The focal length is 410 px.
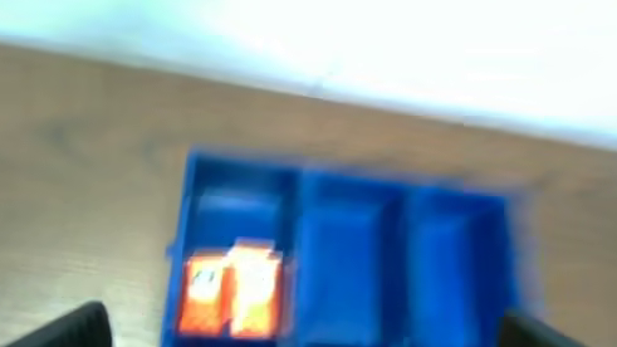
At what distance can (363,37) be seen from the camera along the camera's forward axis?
37.3 centimetres

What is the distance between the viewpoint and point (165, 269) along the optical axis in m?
0.367

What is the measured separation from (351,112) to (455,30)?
0.153 metres

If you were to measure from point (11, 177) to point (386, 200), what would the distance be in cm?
35.0

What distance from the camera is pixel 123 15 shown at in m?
0.369

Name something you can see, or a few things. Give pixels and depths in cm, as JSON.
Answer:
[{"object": "tray", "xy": [460, 270], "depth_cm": 42.8}]

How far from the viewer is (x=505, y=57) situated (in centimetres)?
39.0

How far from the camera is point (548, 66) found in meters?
0.401

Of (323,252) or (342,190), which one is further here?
(323,252)

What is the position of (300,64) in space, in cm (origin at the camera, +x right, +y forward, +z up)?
(-0.8, 41.5, 11.0)

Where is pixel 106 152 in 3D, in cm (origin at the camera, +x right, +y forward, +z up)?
(-19.9, 39.3, 2.0)

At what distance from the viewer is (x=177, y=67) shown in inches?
17.21

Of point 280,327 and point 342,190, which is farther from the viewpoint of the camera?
point 342,190

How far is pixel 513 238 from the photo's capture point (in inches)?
14.66

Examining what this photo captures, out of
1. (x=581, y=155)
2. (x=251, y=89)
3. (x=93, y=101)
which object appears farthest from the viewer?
(x=581, y=155)

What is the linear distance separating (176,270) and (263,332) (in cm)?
9.6

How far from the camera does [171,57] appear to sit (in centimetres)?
42.0

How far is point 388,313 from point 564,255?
9.87 inches
